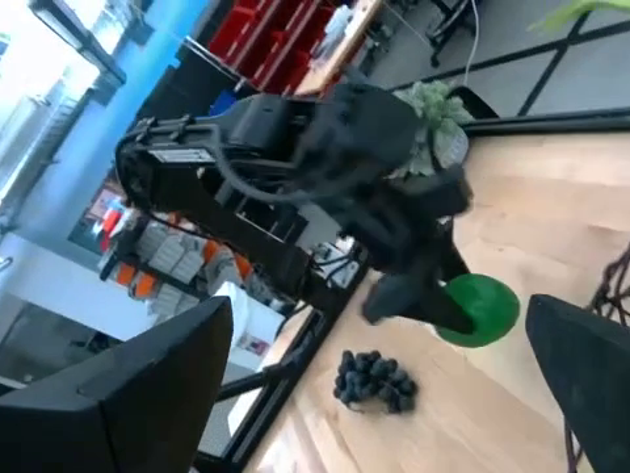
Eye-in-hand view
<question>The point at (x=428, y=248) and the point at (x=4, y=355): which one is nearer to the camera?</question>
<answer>point at (x=428, y=248)</answer>
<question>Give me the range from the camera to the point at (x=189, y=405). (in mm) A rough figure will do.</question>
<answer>85</answer>
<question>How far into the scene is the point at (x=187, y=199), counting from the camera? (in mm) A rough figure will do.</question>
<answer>571</answer>
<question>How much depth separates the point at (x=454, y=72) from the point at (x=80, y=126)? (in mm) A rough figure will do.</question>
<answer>1713</answer>
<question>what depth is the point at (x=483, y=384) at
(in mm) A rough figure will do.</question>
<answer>427</answer>
